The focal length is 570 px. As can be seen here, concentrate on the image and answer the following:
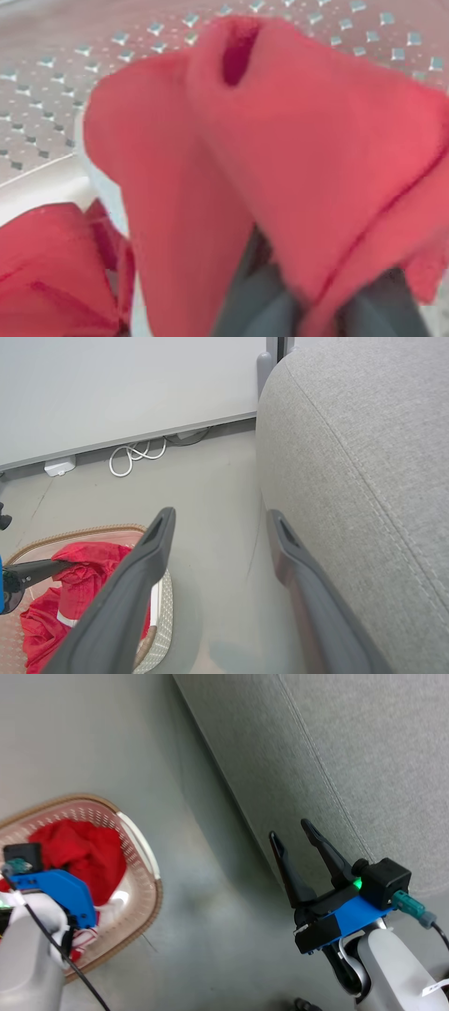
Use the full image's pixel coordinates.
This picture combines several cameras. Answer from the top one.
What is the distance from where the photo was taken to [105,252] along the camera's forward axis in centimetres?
23.6

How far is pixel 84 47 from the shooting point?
199 mm

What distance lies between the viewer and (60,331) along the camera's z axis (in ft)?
0.684

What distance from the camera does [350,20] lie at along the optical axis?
207 millimetres

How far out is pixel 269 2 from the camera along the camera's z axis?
0.199 metres

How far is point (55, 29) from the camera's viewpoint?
186 millimetres

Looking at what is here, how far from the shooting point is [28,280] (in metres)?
0.223

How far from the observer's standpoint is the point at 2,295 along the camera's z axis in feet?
0.724
